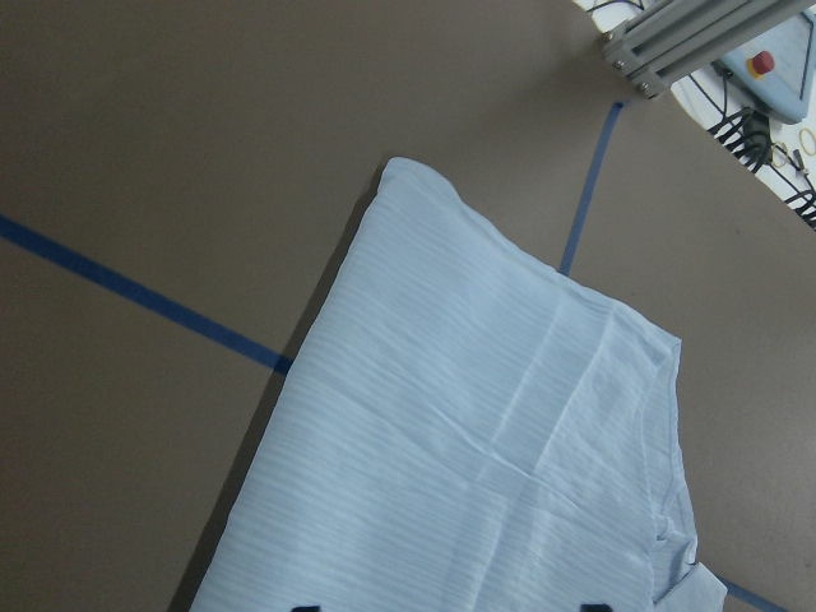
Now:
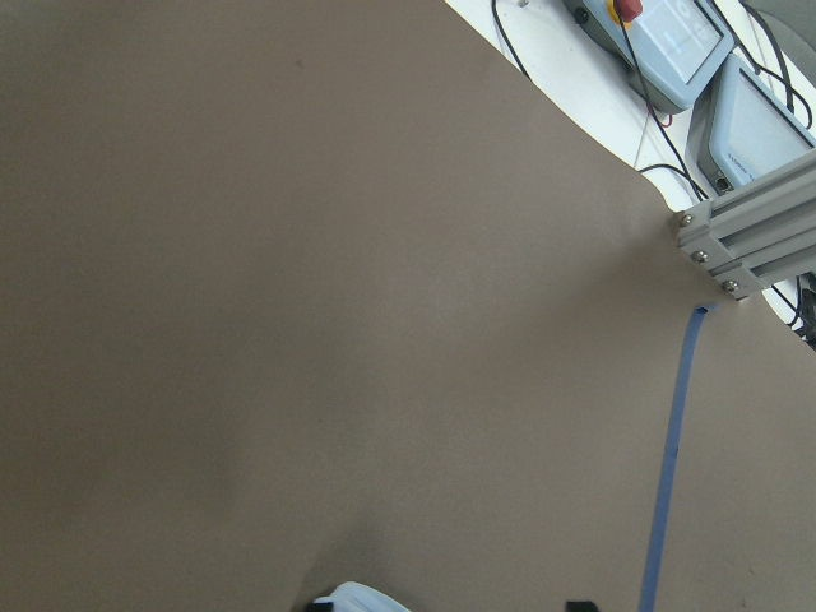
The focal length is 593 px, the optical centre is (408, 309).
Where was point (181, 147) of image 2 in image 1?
out of view
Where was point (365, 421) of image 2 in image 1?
[367, 157]
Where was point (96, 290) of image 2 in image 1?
[202, 34]
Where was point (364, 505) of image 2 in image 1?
[361, 207]
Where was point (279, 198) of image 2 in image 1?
out of view
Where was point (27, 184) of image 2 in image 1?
out of view
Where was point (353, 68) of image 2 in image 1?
out of view
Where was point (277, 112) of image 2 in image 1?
out of view
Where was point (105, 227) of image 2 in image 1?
out of view
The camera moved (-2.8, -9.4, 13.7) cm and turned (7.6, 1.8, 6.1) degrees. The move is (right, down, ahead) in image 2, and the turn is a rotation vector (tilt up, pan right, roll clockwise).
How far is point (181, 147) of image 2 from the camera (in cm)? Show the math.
Match in image 1: out of view, so can't triangulate
Depth by eye ≈ 26.5 cm
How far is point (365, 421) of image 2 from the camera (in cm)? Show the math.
Match in image 1: (367, 157)
Lens distortion: small
Corrected for the turn = (367, 157) rotated by (-7.6, -1.8, -6.1) degrees = (338, 244)
Disparity in y = 244 - 421 = -177 px
Pixels from centre = 244 - 309 = -65 px
Depth = (focal length × move down - pixels from centre × move ahead) / disparity = (593 × (-9.4) - (-65) × 13.7) / (-177) = (-5574.2 - (-890.5)) / (-177) = -4683.7 / (-177) = 26.5 cm
